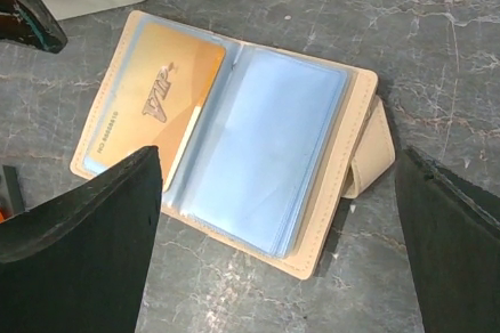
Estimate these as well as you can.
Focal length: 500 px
Please estimate the fingertips' distance from the beige card holder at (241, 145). [cm]

10.5 cm.

For the gold card, what's the left/right correction for the gripper? [cm]

Around 6.8 cm to the left.

Does the TCP fall short of the gold card after 13 cm along its heading?

no

